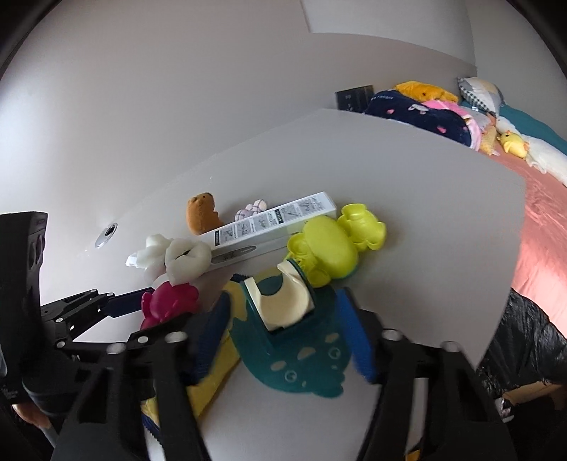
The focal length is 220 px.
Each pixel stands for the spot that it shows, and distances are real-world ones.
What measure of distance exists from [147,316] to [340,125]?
0.426 metres

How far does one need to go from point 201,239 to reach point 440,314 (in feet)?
0.658

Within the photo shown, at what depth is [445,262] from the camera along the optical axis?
0.141 m

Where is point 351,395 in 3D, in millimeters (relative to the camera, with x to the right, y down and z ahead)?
(39, 93, 100)

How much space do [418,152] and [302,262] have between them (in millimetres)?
255

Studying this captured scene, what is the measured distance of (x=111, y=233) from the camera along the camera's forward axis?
1.012ft

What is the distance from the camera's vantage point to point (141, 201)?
35.5 centimetres

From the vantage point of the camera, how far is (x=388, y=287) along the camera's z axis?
0.143m

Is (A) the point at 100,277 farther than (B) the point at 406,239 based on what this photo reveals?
Yes

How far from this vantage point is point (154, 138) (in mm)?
319

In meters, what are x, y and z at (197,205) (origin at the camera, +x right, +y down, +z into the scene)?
(-0.086, -0.033, 0.200)

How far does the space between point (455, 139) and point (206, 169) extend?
535mm

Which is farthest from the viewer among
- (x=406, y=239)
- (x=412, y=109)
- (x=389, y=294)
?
(x=412, y=109)

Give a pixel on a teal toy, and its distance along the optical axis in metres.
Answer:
[294,358], 0.123 metres

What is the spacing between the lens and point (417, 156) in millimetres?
250

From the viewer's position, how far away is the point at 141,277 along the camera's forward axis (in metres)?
0.210

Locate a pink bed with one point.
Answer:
(546, 220)

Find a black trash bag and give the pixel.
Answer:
(525, 340)

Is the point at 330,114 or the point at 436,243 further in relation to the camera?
the point at 330,114

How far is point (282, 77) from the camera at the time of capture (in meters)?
0.387
